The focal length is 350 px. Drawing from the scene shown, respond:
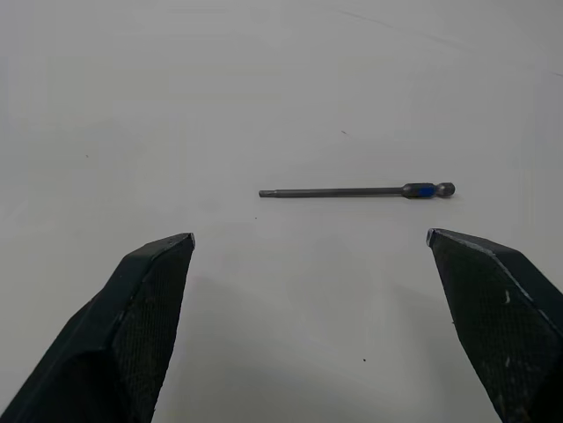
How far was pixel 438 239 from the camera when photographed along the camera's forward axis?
96mm

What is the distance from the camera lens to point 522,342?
0.063 metres

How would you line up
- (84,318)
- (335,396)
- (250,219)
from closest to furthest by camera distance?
(84,318)
(335,396)
(250,219)

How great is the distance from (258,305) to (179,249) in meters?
0.036

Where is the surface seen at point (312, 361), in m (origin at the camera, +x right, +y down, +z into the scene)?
(0.011, 0.046, 0.104)

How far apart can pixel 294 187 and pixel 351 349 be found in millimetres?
69

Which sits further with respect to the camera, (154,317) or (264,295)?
(264,295)

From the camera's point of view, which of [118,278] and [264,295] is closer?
[118,278]

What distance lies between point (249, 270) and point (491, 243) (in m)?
0.072

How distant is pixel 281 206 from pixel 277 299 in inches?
1.63

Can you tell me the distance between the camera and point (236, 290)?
0.113m

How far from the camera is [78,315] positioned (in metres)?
0.061

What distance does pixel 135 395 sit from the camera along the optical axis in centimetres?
6.3

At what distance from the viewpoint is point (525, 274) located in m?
0.067

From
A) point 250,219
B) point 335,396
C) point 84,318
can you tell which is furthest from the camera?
point 250,219

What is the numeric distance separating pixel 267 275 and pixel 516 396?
0.243 feet

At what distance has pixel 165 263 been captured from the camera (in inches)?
3.09

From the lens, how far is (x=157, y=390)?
0.072 metres

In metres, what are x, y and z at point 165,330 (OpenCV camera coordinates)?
(-0.025, 0.027, 0.078)

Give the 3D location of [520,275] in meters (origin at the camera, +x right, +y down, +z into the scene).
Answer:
(0.047, 0.013, 0.067)

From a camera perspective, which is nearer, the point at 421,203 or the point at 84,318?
the point at 84,318

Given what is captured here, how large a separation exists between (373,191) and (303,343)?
7.3cm

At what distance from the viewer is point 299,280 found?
0.390 feet
